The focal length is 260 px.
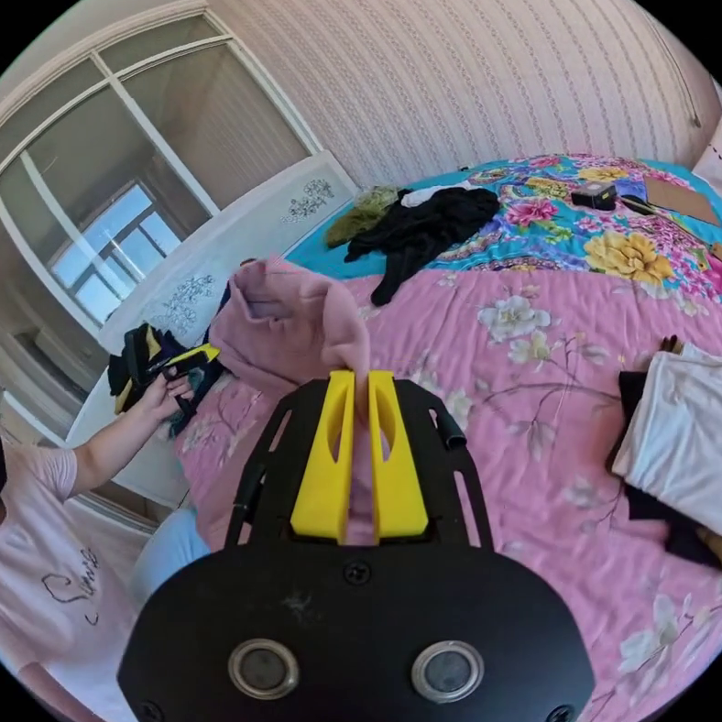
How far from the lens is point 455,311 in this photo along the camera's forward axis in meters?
0.432

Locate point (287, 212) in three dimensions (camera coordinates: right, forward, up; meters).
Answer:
(-0.397, 1.236, 0.808)

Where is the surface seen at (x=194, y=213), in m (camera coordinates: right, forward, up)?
(-0.845, 1.034, 0.764)

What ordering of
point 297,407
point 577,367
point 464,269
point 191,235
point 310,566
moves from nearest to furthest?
point 310,566, point 297,407, point 577,367, point 464,269, point 191,235

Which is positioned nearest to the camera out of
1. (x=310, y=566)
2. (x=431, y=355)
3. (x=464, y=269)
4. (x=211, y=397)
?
(x=310, y=566)

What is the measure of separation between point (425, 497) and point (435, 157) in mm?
1554

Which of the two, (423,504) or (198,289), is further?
(198,289)

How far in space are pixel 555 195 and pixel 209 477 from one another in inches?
45.67

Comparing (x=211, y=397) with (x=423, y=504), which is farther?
(x=211, y=397)

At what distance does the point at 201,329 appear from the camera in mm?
1065

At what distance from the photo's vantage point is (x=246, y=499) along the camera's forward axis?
0.204 feet

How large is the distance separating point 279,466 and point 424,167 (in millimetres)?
1592

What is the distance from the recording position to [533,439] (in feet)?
0.801

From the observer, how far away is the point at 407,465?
0.072 m

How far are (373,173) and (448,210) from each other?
3.563 ft

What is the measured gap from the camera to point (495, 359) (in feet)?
1.093

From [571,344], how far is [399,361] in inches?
10.52

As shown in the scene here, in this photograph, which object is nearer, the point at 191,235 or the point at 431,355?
the point at 431,355

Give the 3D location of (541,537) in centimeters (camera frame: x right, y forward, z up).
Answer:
(17.6, 17.7, -16.9)

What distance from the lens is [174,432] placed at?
0.687 metres

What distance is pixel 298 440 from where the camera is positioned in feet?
0.264

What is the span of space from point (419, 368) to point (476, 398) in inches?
4.30

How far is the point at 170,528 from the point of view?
1.383ft
